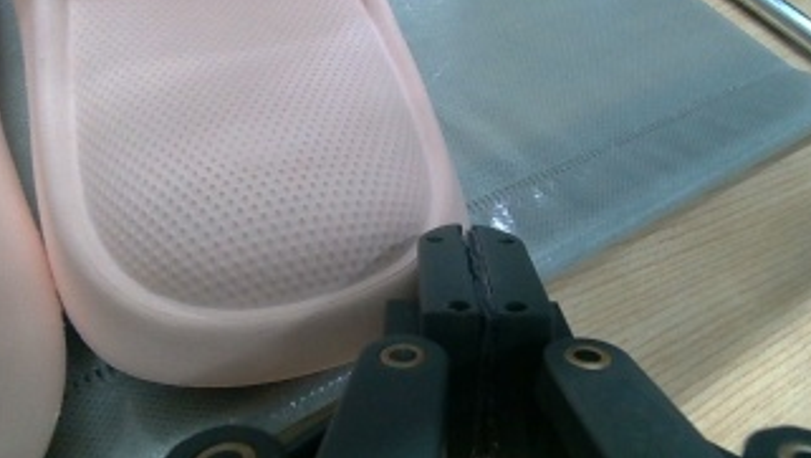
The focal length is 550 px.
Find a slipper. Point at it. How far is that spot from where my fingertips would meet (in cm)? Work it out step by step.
Where the fingertips would meet: at (453, 257), depth ≈ 10.8 cm
Slipper: at (246, 180), depth ≈ 10.5 cm
Forward = object depth - fingertip depth = 10.5 - 10.8 = -0.3 cm
Right of the fingertips ≈ -4.0 cm
Down from the fingertips ≈ -1.5 cm
Distance = sqrt(forward^2 + right^2 + down^2) = sqrt((-0.3)^2 + (-4.0)^2 + (-1.5)^2) = 4.3 cm
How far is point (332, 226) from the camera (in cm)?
10.5
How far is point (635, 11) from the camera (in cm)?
21.8
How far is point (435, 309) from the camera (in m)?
0.077
